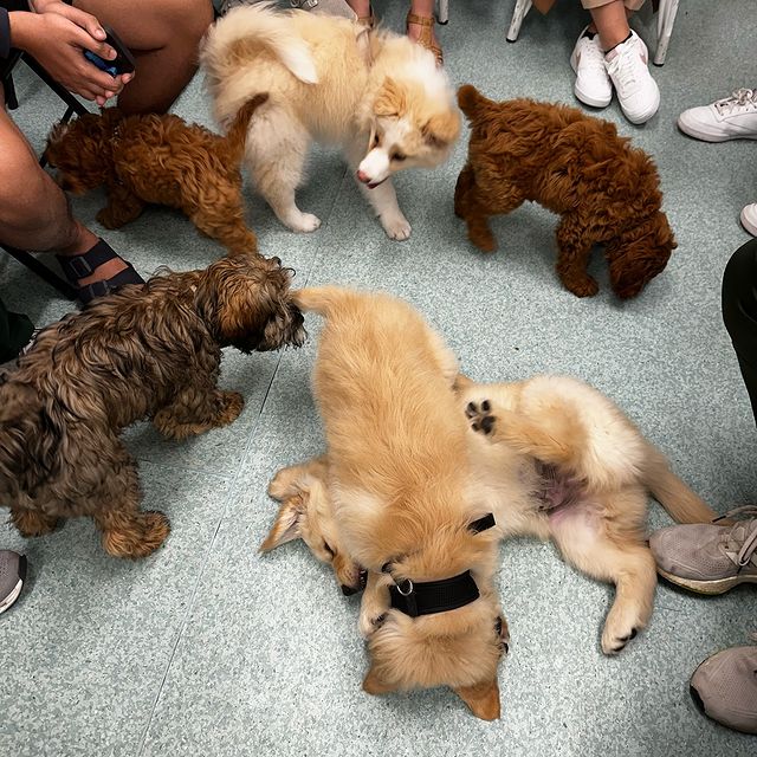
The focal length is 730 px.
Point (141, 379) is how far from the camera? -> Around 109.4cm.
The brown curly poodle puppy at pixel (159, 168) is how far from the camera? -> Around 131.4cm.
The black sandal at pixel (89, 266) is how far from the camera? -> Around 140.9cm.
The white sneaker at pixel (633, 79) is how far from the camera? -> Around 169.3cm.
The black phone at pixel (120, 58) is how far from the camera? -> Around 125.0cm.
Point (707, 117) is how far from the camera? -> Around 167.2cm.
